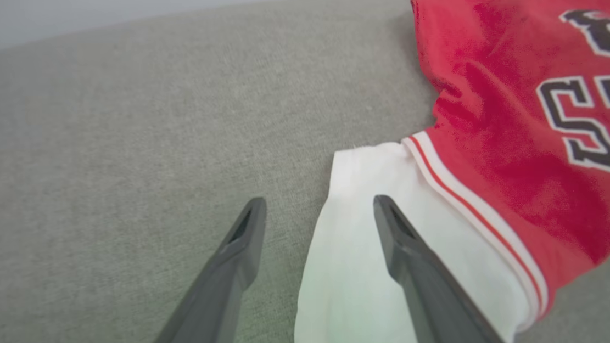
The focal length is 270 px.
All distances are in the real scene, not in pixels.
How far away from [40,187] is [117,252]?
77 mm

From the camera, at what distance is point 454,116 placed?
18.8cm

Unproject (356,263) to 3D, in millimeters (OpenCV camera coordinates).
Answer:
(28, 50, 147)

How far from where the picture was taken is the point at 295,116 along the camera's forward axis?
0.199 m

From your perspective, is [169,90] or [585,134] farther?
[169,90]

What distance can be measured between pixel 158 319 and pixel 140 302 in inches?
0.52

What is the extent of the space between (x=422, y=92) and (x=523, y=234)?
0.429 ft

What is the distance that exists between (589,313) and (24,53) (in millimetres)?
492

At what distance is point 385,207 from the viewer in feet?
0.303

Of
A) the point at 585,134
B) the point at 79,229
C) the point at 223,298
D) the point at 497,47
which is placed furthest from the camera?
the point at 497,47

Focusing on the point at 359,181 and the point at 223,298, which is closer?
the point at 223,298

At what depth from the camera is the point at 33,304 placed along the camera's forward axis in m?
0.145

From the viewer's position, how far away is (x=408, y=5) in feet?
0.928

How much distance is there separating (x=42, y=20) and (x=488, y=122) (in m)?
0.537

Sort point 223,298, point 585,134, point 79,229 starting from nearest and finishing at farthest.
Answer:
point 223,298 < point 585,134 < point 79,229

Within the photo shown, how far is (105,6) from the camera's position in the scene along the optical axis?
365 millimetres

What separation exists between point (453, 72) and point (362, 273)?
16.7cm

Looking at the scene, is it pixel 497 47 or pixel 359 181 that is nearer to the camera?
pixel 359 181

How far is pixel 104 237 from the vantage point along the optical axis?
0.160 meters

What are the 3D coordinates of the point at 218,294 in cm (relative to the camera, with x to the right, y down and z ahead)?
(-2.1, 3.0, 6.7)

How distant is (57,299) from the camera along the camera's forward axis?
146 mm

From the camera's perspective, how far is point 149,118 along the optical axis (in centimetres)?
20.1

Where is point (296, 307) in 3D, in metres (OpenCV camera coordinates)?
(-0.004, 0.071, 0.143)
